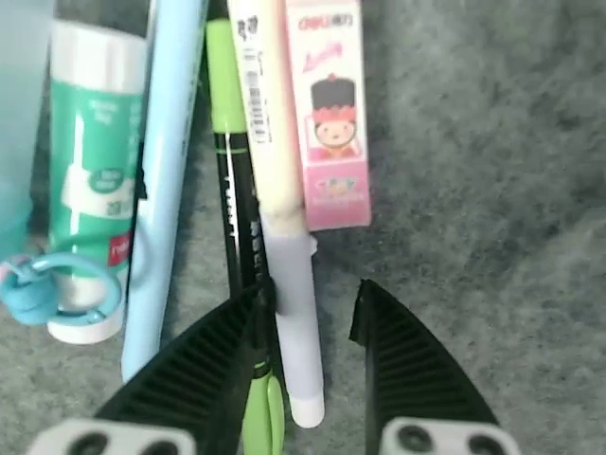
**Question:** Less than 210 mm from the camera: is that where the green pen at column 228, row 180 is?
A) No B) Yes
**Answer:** B

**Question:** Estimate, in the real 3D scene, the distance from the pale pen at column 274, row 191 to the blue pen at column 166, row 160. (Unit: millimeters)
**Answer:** 28 mm

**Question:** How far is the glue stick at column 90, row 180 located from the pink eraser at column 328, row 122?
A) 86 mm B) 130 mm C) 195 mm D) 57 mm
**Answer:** D

